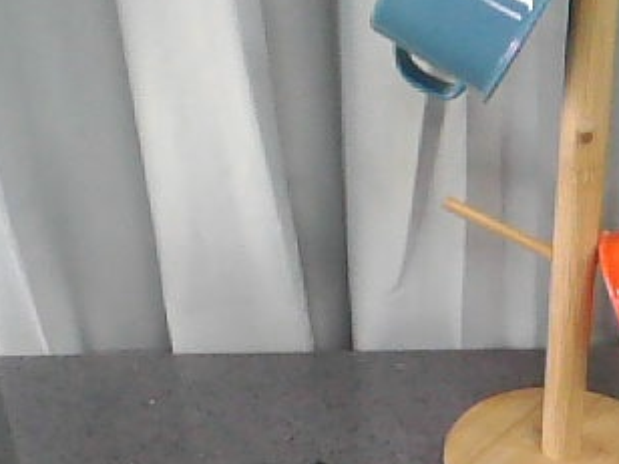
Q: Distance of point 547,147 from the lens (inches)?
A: It's roughly 24.8 inches from the lens.
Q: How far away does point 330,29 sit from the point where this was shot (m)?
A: That's 0.624 meters.
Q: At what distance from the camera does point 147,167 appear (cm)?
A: It's 66.0 centimeters away.
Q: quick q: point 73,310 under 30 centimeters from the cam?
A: Nope.
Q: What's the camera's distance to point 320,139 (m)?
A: It's roughly 0.659 meters from the lens.
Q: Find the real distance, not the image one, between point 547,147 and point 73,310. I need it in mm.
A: Close to 355 millimeters.
